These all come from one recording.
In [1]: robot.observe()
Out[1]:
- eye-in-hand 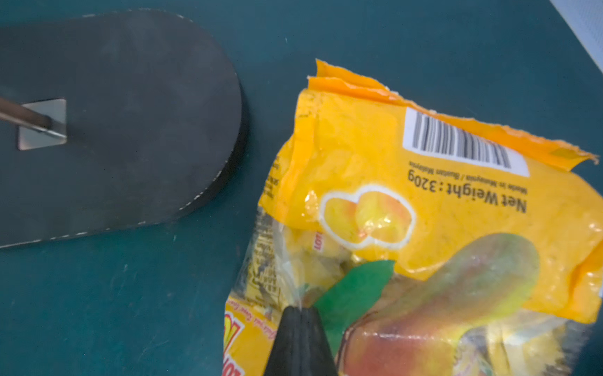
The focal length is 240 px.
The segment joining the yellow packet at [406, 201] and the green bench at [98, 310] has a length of 174 mm.
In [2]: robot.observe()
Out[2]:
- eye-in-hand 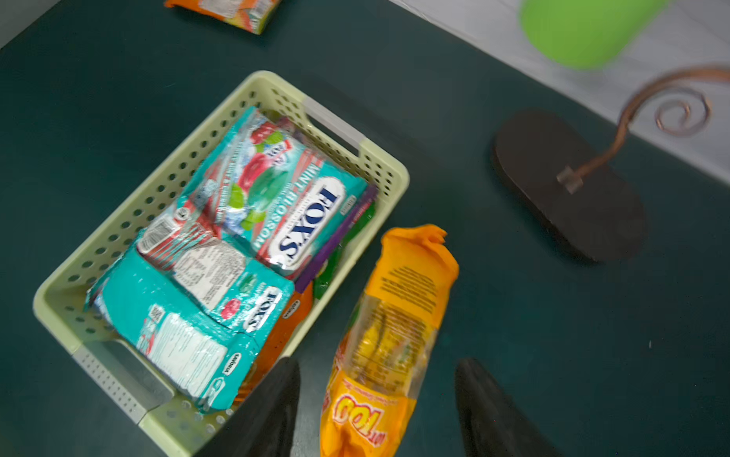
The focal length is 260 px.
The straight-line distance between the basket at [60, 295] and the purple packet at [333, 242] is 254 mm.
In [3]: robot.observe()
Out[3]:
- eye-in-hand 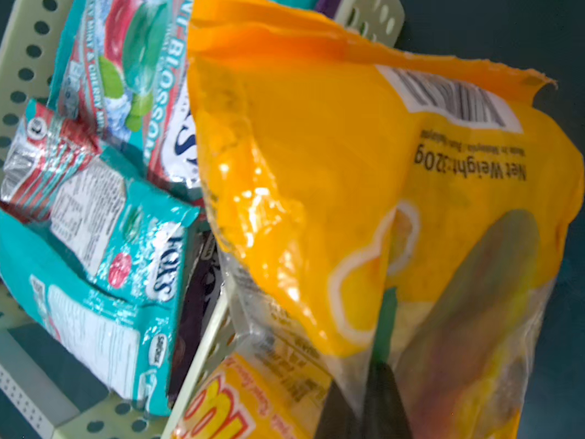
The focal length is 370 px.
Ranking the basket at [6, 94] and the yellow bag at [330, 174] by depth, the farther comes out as the basket.
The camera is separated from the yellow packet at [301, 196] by 77 mm.
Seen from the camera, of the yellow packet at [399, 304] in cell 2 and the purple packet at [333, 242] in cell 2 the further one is the purple packet.
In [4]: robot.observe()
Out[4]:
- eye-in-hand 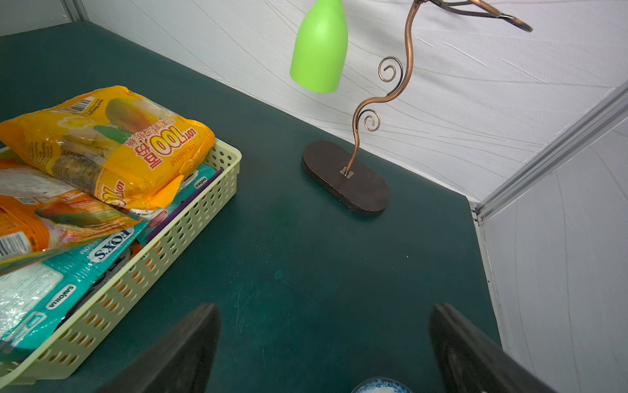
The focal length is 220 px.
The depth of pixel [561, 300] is 389 mm.
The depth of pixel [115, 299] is 227 mm.
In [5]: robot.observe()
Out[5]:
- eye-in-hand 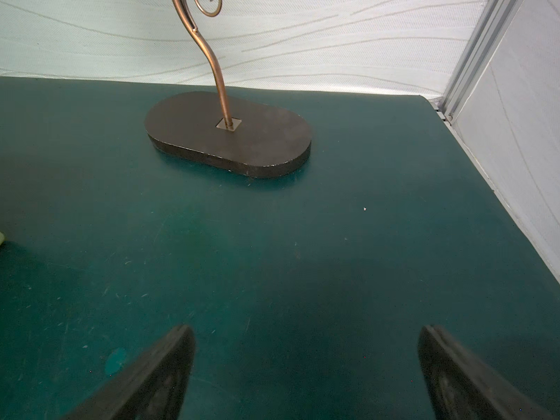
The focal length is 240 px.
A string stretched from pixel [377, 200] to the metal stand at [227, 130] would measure 205 mm.
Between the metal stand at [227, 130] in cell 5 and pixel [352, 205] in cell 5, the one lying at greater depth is the metal stand at [227, 130] in cell 5.
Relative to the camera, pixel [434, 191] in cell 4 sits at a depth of 594 mm.
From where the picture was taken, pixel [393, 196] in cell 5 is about 272 mm away.
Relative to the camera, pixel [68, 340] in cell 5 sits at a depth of 190 mm.
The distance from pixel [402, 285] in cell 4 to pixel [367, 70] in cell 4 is 424 mm.
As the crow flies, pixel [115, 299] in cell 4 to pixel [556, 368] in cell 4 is 638 mm.
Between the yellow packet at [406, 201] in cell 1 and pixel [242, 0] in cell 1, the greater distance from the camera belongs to pixel [242, 0] in cell 1.
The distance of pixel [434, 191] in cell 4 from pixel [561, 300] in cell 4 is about 299 mm.
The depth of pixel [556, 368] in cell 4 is 363 mm.
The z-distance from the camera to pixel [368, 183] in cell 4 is 501 mm.
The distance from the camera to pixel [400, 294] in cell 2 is 190 mm.
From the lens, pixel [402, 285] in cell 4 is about 391 mm away.
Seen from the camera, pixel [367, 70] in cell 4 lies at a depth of 496 mm.
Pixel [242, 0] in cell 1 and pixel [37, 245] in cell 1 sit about 197 mm from each other.
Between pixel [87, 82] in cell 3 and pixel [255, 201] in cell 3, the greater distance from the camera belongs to pixel [87, 82] in cell 3.
